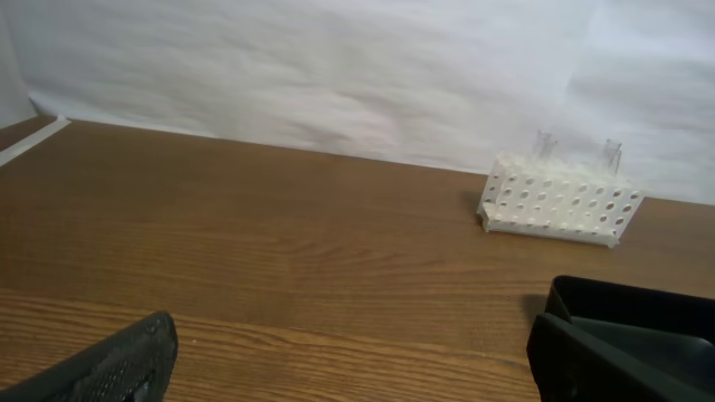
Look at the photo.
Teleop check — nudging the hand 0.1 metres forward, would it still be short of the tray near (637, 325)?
Yep
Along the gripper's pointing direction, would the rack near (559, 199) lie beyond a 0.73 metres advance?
Nope
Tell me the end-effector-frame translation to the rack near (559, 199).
In the end effector's own frame, reaching the rack near (559, 199) takes a move of 0.237 metres right, 0.122 metres down and 0.346 metres forward.
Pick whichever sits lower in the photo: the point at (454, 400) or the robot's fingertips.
The point at (454, 400) is lower in the photo.
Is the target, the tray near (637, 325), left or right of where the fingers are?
The tray near (637, 325) is positioned to the gripper's right.
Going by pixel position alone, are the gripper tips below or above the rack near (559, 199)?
The gripper tips appear below the rack near (559, 199) in the 2D image.
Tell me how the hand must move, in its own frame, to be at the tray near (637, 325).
In the end effector's frame, the offset from the fingertips to the tray near (637, 325) is 0.266 metres right, 0.188 metres down and 0.204 metres forward.
